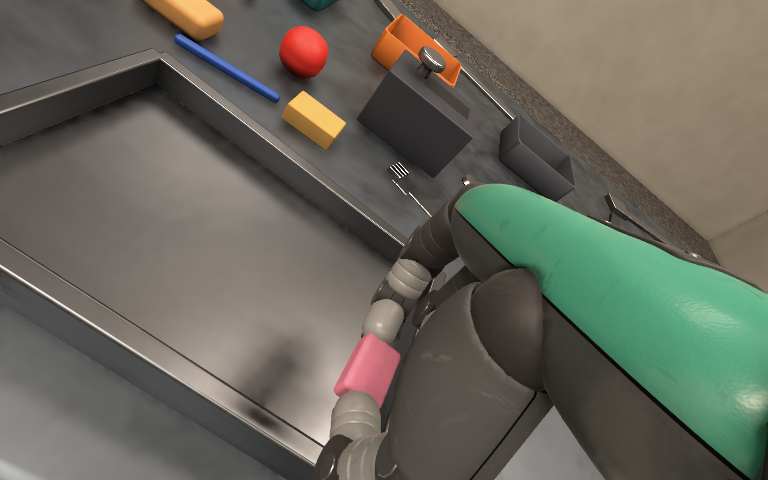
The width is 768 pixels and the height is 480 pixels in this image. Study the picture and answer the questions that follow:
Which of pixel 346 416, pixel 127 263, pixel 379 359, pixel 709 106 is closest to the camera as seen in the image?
pixel 346 416

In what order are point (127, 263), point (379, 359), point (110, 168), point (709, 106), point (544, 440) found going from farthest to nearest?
1. point (709, 106)
2. point (544, 440)
3. point (110, 168)
4. point (127, 263)
5. point (379, 359)

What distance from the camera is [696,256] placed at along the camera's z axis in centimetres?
8.4

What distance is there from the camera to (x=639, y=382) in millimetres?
65

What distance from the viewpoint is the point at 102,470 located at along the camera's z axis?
0.656 feet

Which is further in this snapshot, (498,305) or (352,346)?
(352,346)

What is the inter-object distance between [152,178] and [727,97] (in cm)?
578.0

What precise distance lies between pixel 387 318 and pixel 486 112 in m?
0.702

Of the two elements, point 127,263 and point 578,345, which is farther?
point 127,263

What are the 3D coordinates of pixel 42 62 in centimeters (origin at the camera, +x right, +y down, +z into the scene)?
(-26.5, -13.8, 30.9)

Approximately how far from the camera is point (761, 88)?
164.01 inches

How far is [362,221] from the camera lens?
330 mm

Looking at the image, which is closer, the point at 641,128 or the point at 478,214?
the point at 478,214

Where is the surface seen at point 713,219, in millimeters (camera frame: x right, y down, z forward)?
(4296, -267, 5179)

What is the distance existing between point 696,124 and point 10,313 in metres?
5.889

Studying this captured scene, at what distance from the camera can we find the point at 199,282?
24.4 cm

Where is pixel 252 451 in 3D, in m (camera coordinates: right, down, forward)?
(-0.076, 0.123, 0.230)

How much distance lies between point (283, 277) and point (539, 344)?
0.219 meters

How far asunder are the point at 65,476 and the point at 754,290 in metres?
0.273

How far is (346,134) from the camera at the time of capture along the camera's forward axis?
19.09 inches

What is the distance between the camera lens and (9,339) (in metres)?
0.208

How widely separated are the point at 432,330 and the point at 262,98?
0.402 metres

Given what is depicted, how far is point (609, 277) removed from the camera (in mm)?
79
